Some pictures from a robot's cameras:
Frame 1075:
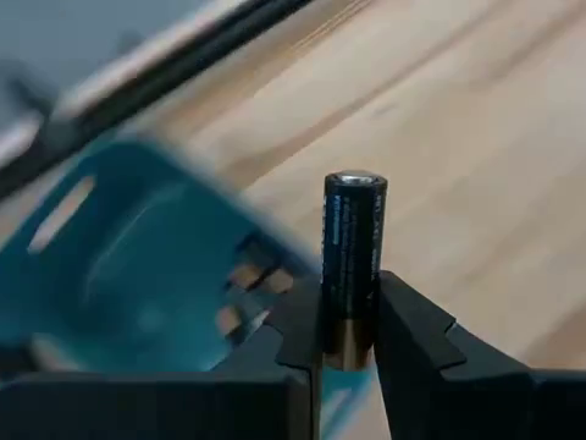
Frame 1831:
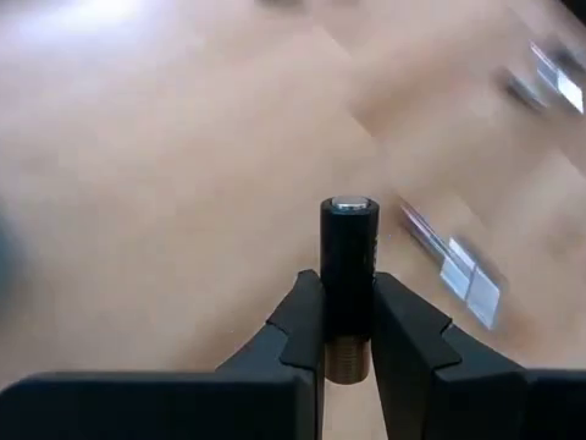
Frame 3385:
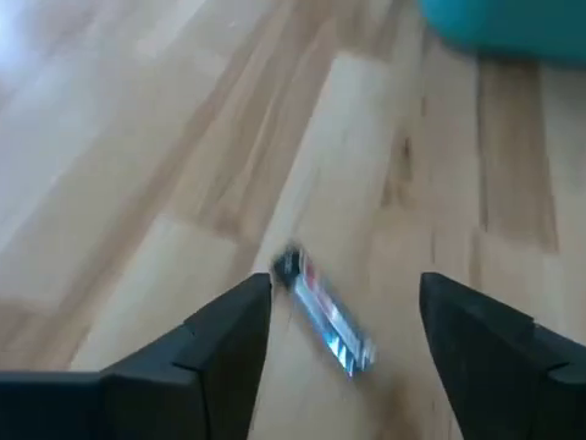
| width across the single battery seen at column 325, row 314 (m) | 0.014 |
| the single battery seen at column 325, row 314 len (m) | 0.054 |
